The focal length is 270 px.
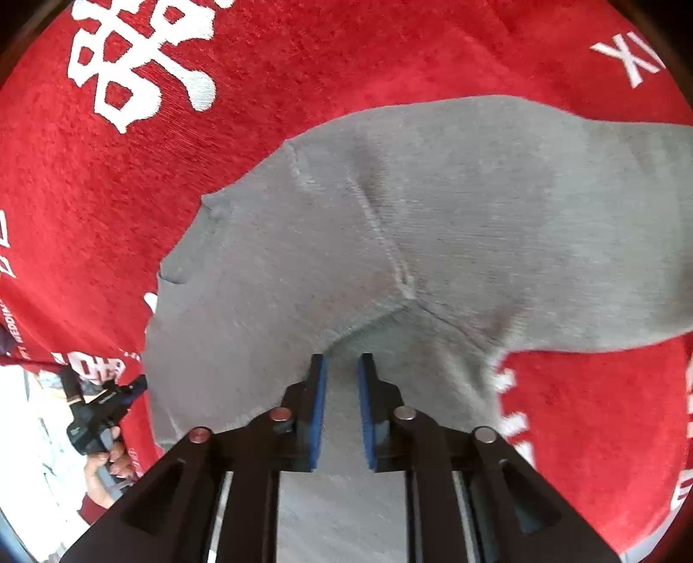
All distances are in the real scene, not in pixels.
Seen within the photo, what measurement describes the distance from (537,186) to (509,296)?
5.7cm

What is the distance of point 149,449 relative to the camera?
0.461 metres

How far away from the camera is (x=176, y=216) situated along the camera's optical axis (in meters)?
0.230

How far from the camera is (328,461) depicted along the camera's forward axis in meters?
0.134

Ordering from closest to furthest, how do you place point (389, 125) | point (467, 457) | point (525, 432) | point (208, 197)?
point (467, 457)
point (525, 432)
point (389, 125)
point (208, 197)

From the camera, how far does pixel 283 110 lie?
170 mm

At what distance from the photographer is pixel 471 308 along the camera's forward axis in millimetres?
111

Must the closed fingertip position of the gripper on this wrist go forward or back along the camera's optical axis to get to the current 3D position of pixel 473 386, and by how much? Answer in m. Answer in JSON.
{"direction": "back", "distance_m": 0.025}

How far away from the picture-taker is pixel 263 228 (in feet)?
0.629

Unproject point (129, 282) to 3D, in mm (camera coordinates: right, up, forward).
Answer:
(-290, 17, 282)

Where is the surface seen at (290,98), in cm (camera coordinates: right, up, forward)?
(-3.8, 15.1, 16.3)

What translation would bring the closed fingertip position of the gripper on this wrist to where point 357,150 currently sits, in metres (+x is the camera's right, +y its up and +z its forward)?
(0.009, 0.126, 0.018)

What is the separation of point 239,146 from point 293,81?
0.237ft

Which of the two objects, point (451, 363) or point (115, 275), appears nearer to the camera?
point (451, 363)

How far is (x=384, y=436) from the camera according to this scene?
7.4 cm

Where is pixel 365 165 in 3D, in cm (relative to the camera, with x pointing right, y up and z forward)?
(1.5, 7.6, 14.5)

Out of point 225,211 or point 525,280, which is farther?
point 225,211

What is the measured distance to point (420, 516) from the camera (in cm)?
4.2

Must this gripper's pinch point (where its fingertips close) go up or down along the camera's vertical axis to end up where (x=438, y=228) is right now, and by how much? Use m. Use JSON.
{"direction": "up", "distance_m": 0.069}

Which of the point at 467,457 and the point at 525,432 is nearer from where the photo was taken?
the point at 467,457

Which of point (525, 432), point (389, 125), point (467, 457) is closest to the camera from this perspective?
point (467, 457)

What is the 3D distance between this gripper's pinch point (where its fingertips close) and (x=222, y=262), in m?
0.154

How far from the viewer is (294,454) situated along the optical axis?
68mm

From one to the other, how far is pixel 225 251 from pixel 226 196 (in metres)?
0.052

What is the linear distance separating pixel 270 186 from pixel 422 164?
0.119m

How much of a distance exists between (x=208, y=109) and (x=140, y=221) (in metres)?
0.143

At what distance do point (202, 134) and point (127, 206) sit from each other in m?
0.109
